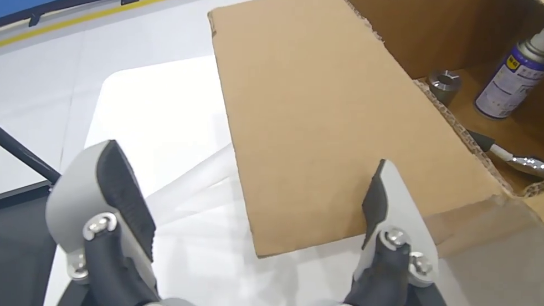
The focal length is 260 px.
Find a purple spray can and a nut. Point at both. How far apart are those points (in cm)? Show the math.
Purple spray can: pixel (518, 77), depth: about 25.7 cm
Nut: pixel (444, 83), depth: about 28.6 cm
Difference in the image plane: about 6.6 cm
Depth difference = 28.6 - 25.7 = 2.9 cm
Distance = sqrt(difference in the image plane^2 + depth difference^2) = sqrt(6.6^2 + 2.9^2) = 7.2 cm
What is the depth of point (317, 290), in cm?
24.3
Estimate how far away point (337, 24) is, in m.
0.195
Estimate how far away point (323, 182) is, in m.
0.132
